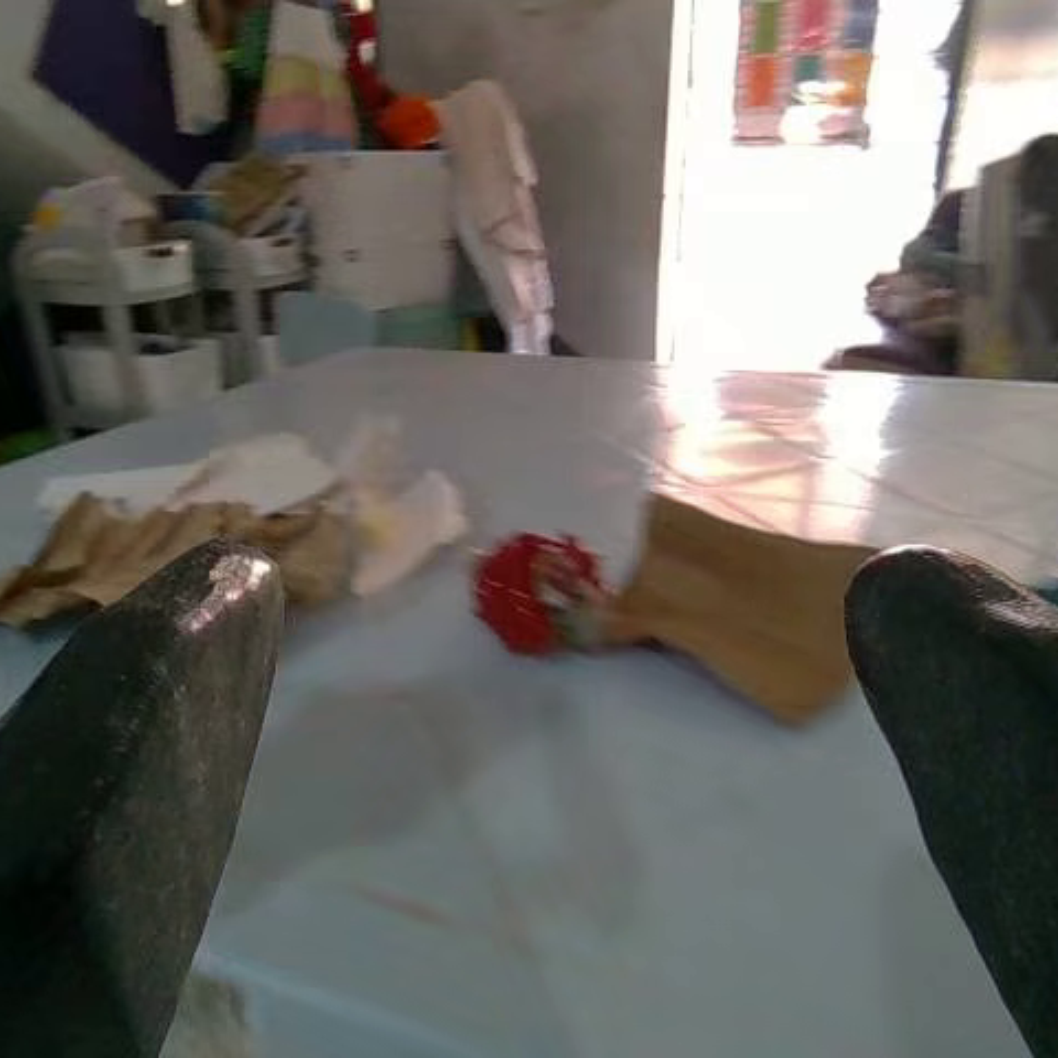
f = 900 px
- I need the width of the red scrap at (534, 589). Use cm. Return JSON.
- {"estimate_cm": 4.7}
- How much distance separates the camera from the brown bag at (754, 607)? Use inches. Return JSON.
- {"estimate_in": 13.8}
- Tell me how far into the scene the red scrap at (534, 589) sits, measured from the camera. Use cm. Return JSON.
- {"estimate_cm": 32.8}
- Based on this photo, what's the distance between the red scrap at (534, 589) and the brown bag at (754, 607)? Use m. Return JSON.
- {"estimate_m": 0.092}
